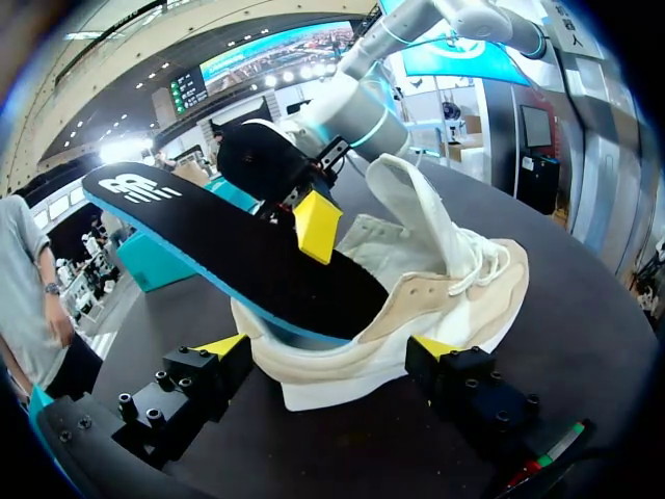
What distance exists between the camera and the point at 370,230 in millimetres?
166

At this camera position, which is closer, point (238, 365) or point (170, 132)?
point (238, 365)

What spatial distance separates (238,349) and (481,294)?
0.17 metres

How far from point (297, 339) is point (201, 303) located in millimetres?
294

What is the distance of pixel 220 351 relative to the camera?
7.6 cm

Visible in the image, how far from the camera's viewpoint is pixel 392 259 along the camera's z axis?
0.542ft

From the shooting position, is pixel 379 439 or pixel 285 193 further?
pixel 285 193

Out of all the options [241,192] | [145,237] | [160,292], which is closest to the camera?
[145,237]

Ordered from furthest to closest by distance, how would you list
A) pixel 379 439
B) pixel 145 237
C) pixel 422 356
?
pixel 145 237 → pixel 379 439 → pixel 422 356

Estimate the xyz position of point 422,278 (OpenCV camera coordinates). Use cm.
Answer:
(5.2, 1.3, 11.6)

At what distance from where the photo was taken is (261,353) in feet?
0.42

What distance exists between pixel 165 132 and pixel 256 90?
311.9 cm

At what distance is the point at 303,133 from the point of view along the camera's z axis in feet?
0.81

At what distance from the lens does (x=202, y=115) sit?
4.80m

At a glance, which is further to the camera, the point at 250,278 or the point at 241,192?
the point at 241,192

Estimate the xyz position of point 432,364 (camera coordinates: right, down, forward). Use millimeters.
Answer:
(42, 45, 75)

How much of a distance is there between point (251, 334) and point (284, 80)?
6967mm

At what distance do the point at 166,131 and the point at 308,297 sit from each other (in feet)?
25.48

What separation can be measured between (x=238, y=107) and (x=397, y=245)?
23.226ft

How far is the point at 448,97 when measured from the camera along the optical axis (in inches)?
96.96

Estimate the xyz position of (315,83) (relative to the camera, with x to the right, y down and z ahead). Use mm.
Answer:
(-434, -4995, 4985)

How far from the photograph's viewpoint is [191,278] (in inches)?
16.42

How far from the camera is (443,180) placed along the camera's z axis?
1.662 ft
